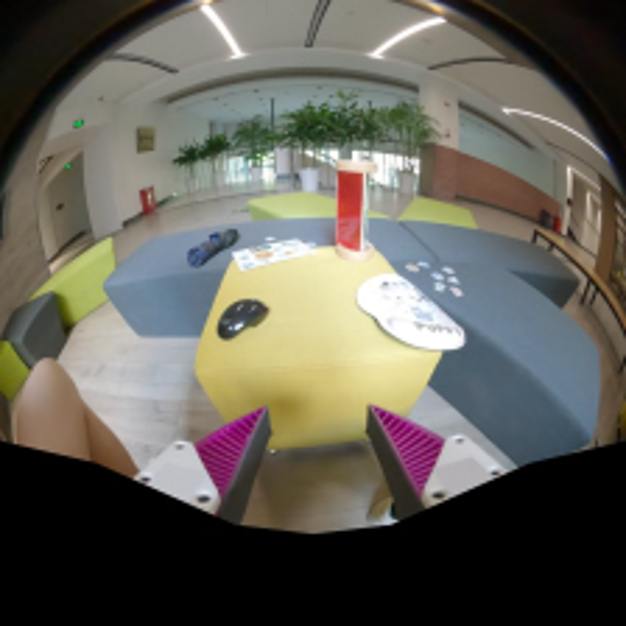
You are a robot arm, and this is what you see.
What's the z-distance of the grey table at x=166, y=278 from the camera?
=> Looks like 73.3 centimetres.
Q: distance between the grey table at x=166, y=278 and the yellow table at x=308, y=364?
=> It comes to 66.3 centimetres.
What is the depth value of point x=292, y=180?
=> Depth: 481.5 centimetres.
I need the actual distance from point x=292, y=180 to the black mouse at x=244, y=319, not the on-screen one.
=> Best guess: 531.1 centimetres.
